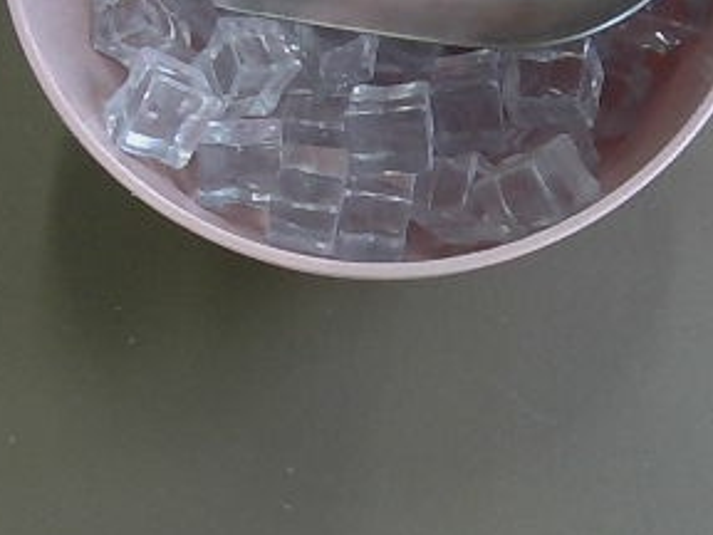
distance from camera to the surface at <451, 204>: 32.6 centimeters.
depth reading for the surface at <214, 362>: 37.2 centimeters.
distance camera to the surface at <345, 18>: 31.7 centimeters.
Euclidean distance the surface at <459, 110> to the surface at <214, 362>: 11.6 centimeters.
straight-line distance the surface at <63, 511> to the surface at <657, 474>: 19.0 centimeters.
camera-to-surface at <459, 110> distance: 32.8 centimeters.
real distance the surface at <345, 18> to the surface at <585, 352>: 13.3 centimeters.
